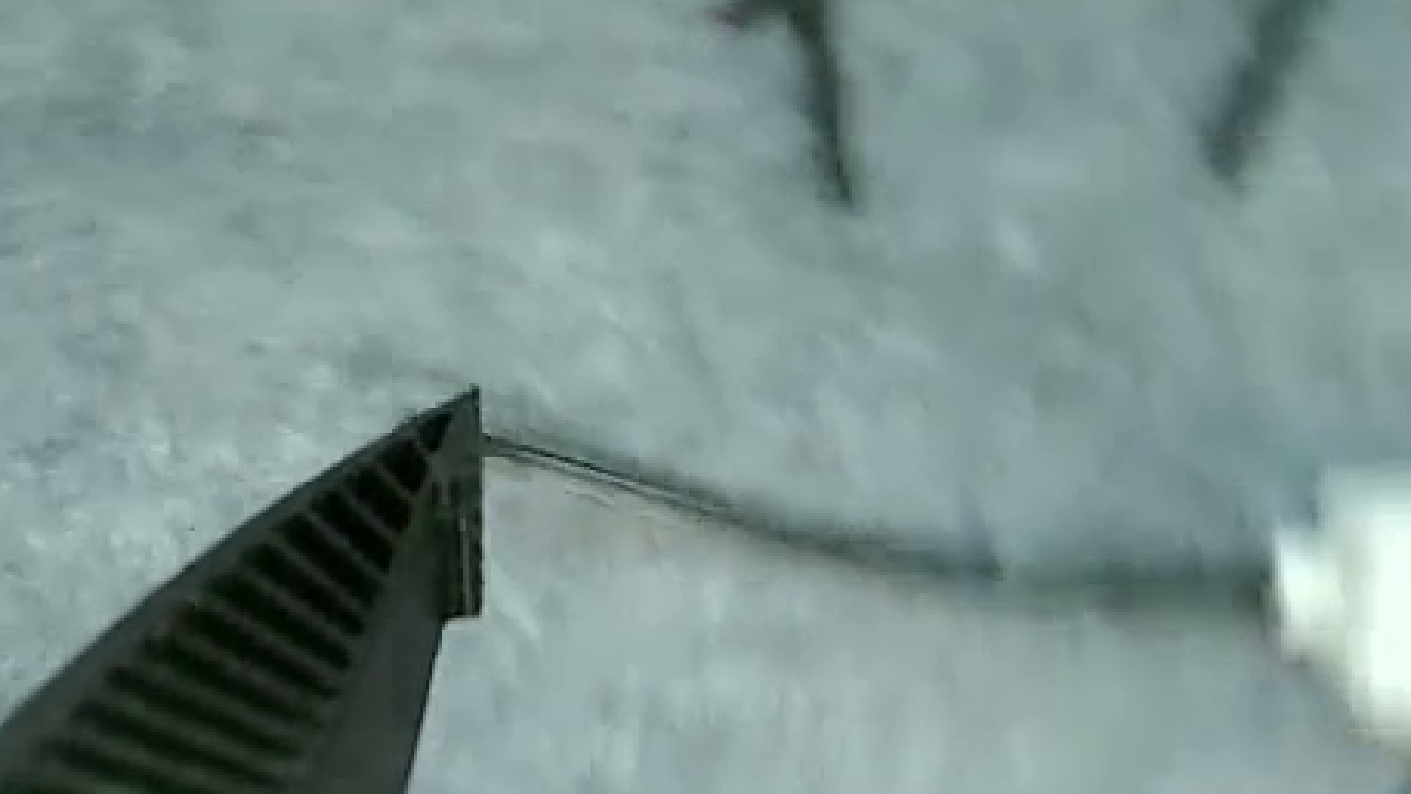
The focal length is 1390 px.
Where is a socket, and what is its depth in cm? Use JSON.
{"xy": [1406, 600], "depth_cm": 18.0}
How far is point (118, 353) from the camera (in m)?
0.22
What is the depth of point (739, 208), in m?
0.20
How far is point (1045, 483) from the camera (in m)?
0.20
